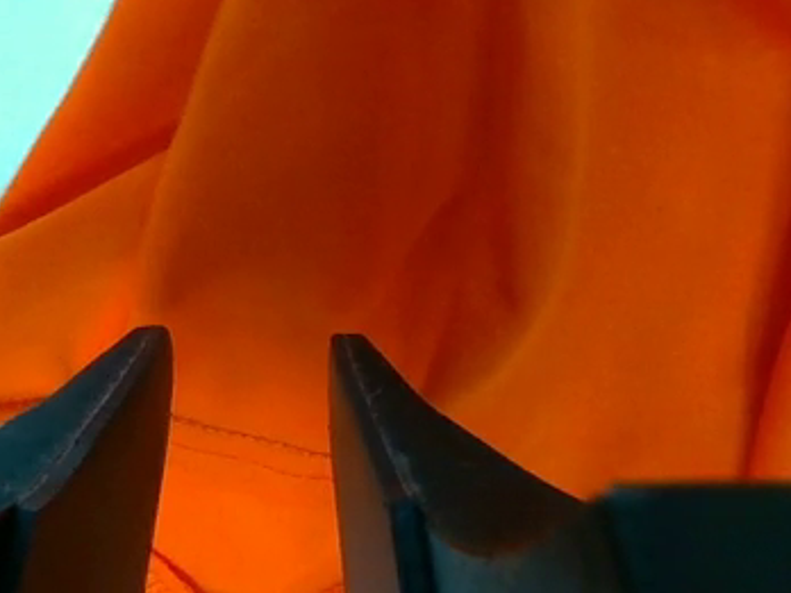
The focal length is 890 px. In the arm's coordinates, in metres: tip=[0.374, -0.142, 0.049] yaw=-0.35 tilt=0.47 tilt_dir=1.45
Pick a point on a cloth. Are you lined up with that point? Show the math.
Cloth: at (555, 51)
Where the gripper would land: (260, 309)
Gap right in the picture ≈ 0.046 m
Gap up in the picture ≈ 0.049 m
Picture right, in the arm's axes = (cos(yaw), sin(yaw)) = (cos(-0.35), sin(-0.35)) = (0.939, -0.343)
Picture up, in the arm's axes = (-sin(yaw), cos(yaw)) = (0.343, 0.939)
Move = gap right · picture right + gap up · picture up = 0.046 · (0.939, -0.343) + 0.049 · (0.343, 0.939) = (0.060, 0.030) m
Goal = tip + move = (0.374, -0.142) + (0.060, 0.030) = (0.434, -0.112) m
Distance to move = √(0.060² + 0.030²) = 0.067 m
Lined up (within 0.02 m)? 0.067 ≥ 0.02, so no
